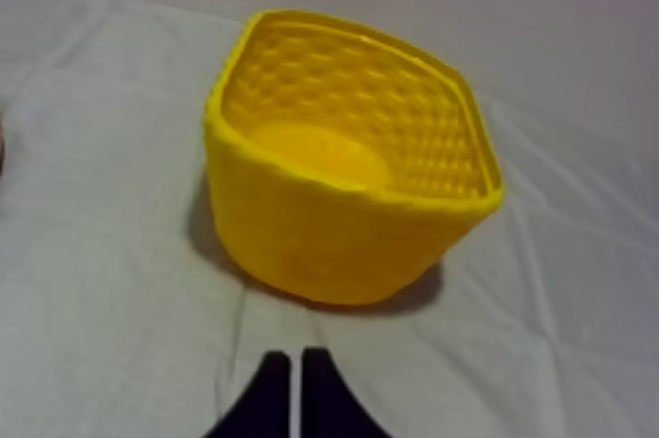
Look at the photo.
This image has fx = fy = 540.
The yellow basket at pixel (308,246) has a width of 16.3 cm.
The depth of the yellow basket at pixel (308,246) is 29.8 cm.
